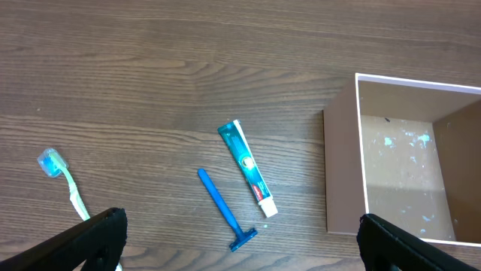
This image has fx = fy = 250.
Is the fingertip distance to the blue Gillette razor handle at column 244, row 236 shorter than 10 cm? no
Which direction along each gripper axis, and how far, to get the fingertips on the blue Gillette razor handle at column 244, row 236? 0.5 cm right; 17.7 cm down; 15.0 cm forward
